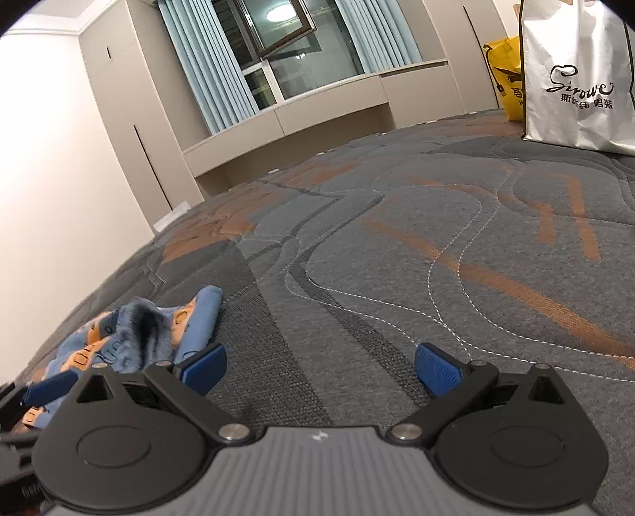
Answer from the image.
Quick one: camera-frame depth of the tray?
Can't see any tray

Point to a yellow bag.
[506, 64]

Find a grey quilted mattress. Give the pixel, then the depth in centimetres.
[397, 246], 28.0 centimetres

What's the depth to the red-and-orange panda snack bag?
Red-and-orange panda snack bag not visible

